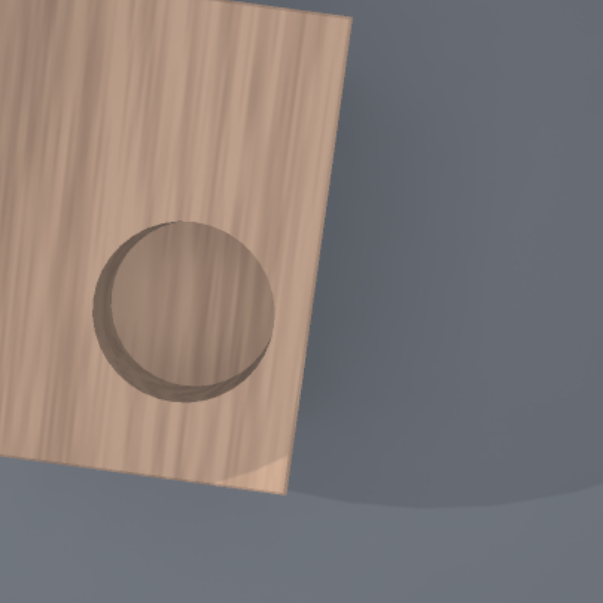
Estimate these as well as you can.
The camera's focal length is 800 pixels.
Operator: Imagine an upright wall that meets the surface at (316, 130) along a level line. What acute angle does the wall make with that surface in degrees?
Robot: About 90°
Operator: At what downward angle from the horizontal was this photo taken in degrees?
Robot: About 84°
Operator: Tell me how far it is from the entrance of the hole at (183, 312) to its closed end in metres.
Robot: About 0.01m
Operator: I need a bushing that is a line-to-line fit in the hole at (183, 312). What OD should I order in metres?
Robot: About 0.03m
